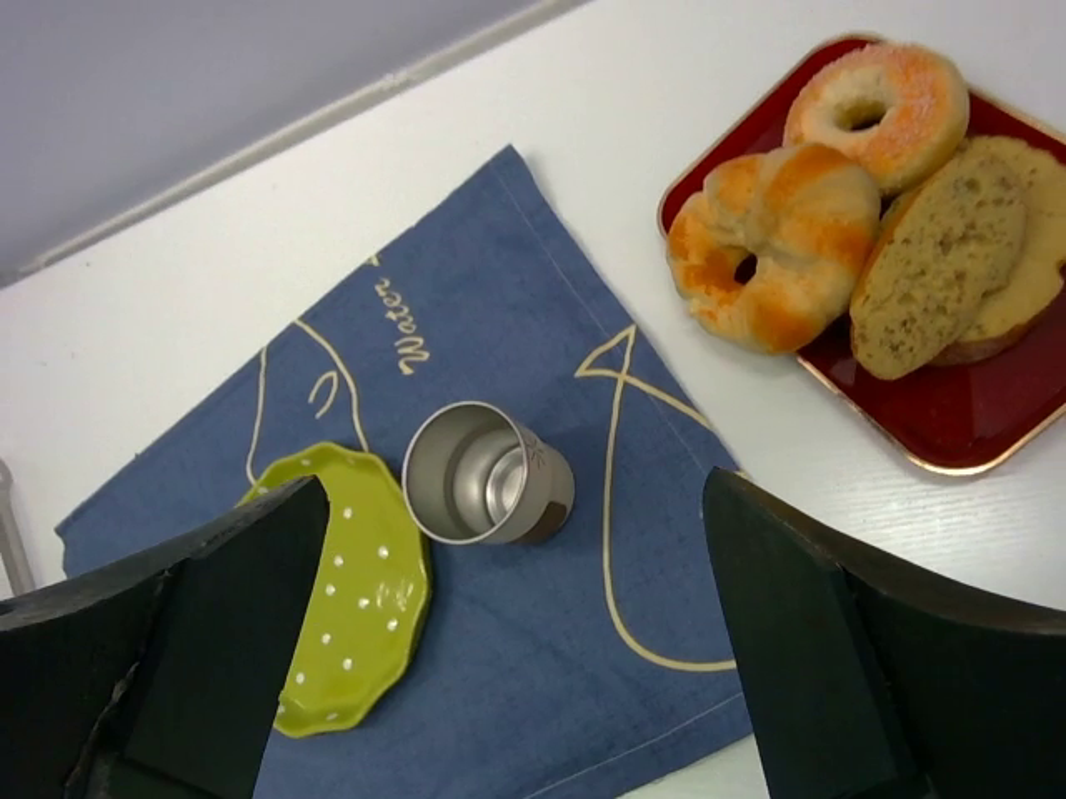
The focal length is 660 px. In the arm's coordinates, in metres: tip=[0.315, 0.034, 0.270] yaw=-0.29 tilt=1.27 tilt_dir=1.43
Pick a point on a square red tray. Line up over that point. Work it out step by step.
Square red tray: pixel (956, 420)
Spot straight below the gripper: (727, 582)
Offset right in the picture ~ 0.123 m
Offset up in the picture ~ 0.071 m
Picture right, in the arm's axes = (cos(yaw), sin(yaw)) = (cos(-0.29), sin(-0.29)) = (0.958, -0.286)
Picture up, in the arm's axes = (-sin(yaw), cos(yaw)) = (0.286, 0.958)
Move = offset right * picture right + offset up * picture up = 0.123 * (0.958, -0.286) + 0.071 * (0.286, 0.958) = (0.138, 0.033) m
Target = tip + move = (0.315, 0.034) + (0.138, 0.033) = (0.453, 0.067) m
Length of the move = sqrt(0.138**2 + 0.033**2) = 0.142 m
Lined up before moving (within 0.02 m)? 0.142 >= 0.02, so no
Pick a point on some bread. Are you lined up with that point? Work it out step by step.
Bread: pixel (950, 245)
Spot straight below the gripper: (727, 582)
Offset right in the picture ~ 0.130 m
Offset up in the picture ~ 0.140 m
Picture right, in the arm's axes = (cos(yaw), sin(yaw)) = (cos(-0.29), sin(-0.29)) = (0.958, -0.286)
Picture up, in the arm's axes = (-sin(yaw), cos(yaw)) = (0.286, 0.958)
Move = offset right * picture right + offset up * picture up = 0.130 * (0.958, -0.286) + 0.140 * (0.286, 0.958) = (0.165, 0.097) m
Target = tip + move = (0.315, 0.034) + (0.165, 0.097) = (0.480, 0.131) m
Length of the move = sqrt(0.165**2 + 0.097**2) = 0.191 m
Lined up (within 0.02 m)? 0.191 >= 0.02, so no
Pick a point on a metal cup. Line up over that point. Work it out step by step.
Metal cup: pixel (483, 481)
Spot straight below the gripper: (727, 582)
Offset right in the picture ~ -0.133 m
Offset up in the picture ~ 0.066 m
Picture right, in the arm's axes = (cos(yaw), sin(yaw)) = (cos(-0.29), sin(-0.29)) = (0.958, -0.286)
Picture up, in the arm's axes = (-sin(yaw), cos(yaw)) = (0.286, 0.958)
Move = offset right * picture right + offset up * picture up = -0.133 * (0.958, -0.286) + 0.066 * (0.286, 0.958) = (-0.109, 0.101) m
Target = tip + move = (0.315, 0.034) + (-0.109, 0.101) = (0.206, 0.135) m
Length of the move = sqrt((-0.109)**2 + 0.101**2) = 0.149 m
Lined up before moving (within 0.02 m)? 0.149 >= 0.02, so no
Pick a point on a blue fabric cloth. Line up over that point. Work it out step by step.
Blue fabric cloth: pixel (527, 699)
Spot straight below the gripper: (727, 582)
Offset right in the picture ~ -0.121 m
Offset up in the picture ~ -0.060 m
Picture right, in the arm's axes = (cos(yaw), sin(yaw)) = (cos(-0.29), sin(-0.29)) = (0.958, -0.286)
Picture up, in the arm's axes = (-sin(yaw), cos(yaw)) = (0.286, 0.958)
Move = offset right * picture right + offset up * picture up = -0.121 * (0.958, -0.286) + (-0.060) * (0.286, 0.958) = (-0.133, -0.023) m
Target = tip + move = (0.315, 0.034) + (-0.133, -0.023) = (0.182, 0.011) m
Length of the move = sqrt((-0.133)**2 + (-0.023)**2) = 0.135 m
Lined up before moving (within 0.02 m)? 0.135 >= 0.02, so no
